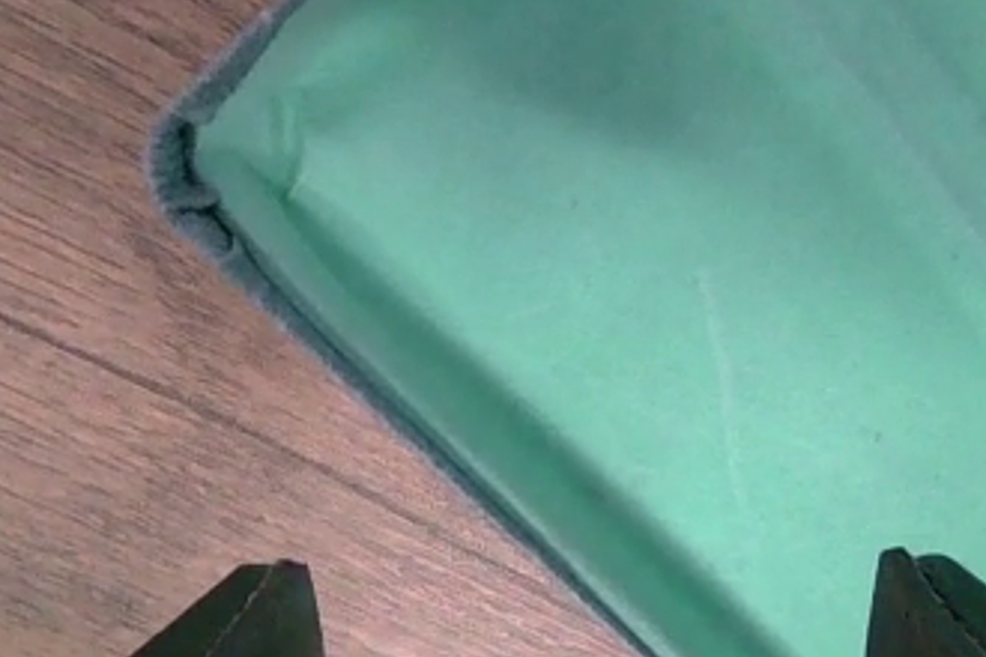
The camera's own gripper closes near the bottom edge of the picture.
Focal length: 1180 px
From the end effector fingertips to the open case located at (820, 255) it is 5.9 centimetres.
